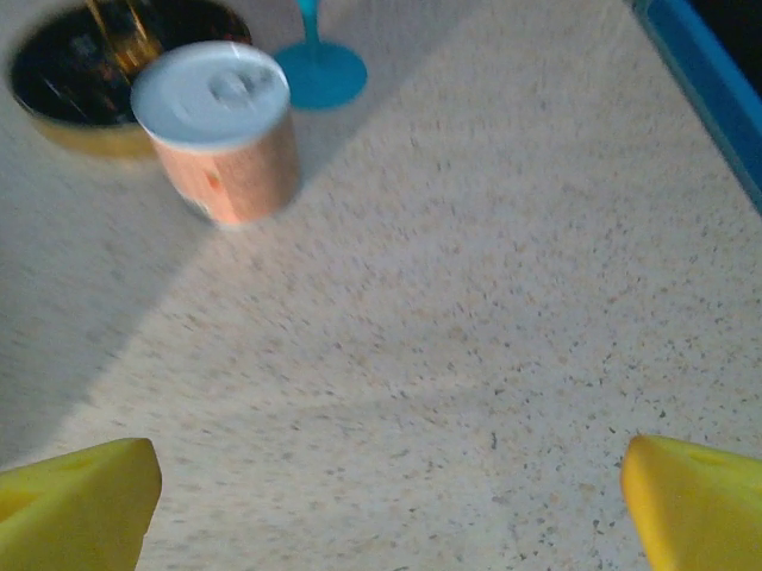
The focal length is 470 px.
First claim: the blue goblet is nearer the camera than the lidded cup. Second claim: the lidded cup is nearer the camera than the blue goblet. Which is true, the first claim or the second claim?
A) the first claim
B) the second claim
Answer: B
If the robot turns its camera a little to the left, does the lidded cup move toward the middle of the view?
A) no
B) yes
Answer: B
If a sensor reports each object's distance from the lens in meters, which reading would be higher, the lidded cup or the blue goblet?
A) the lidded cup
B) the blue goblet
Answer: B
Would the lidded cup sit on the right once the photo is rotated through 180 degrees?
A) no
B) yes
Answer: B
